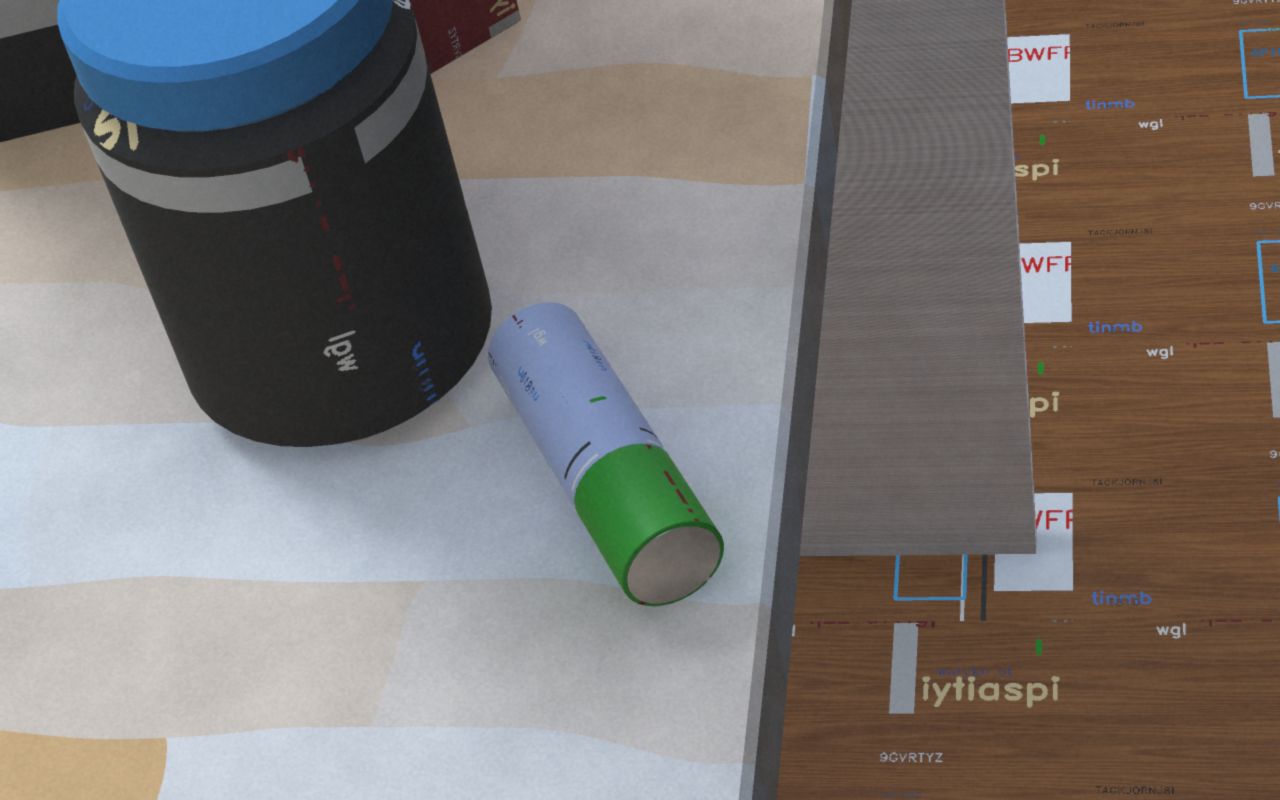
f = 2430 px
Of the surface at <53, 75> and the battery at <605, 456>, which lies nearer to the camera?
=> the battery at <605, 456>
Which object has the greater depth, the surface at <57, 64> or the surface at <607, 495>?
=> the surface at <57, 64>
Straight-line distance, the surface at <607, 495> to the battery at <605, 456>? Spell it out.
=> one centimetre
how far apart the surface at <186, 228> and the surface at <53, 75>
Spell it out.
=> fifteen centimetres
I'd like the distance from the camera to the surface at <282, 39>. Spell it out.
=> forty-three centimetres
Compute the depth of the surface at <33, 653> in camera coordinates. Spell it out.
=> forty-eight centimetres
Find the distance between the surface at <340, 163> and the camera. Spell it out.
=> forty-five centimetres
